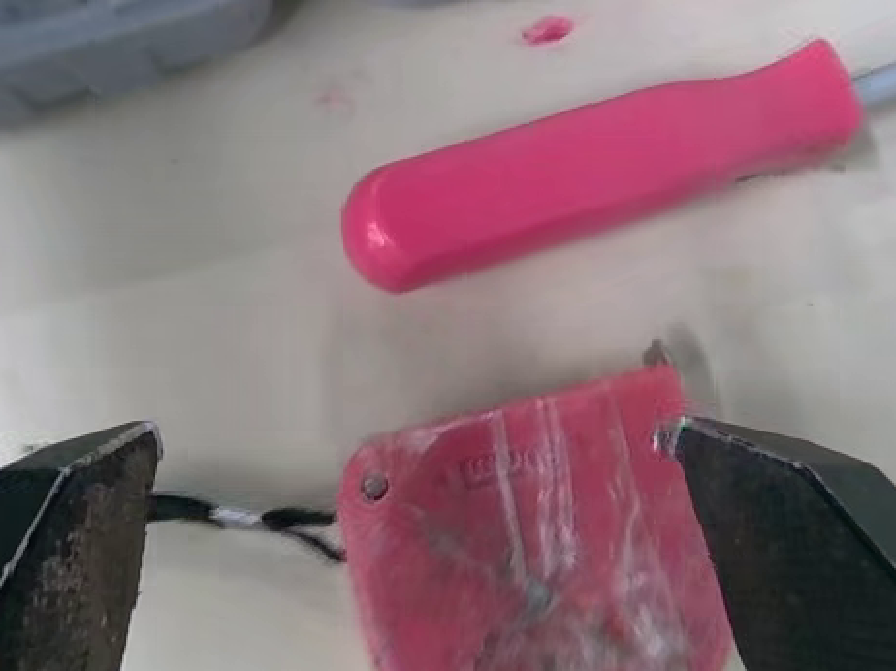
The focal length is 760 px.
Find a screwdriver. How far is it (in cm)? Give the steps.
Pixel: (466, 206)
Endpoints: (638, 92), (672, 205)
Size in pixels = sqrt((672 - 638)^2 + (205 - 92)^2) = 118 px
True size: about 2.0 cm
Depth = focal length * true size / size in pixels = 760 * 2.0 / 118 = 12.9 cm
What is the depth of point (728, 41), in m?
0.143
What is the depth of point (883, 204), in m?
0.139
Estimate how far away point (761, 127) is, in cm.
12.7
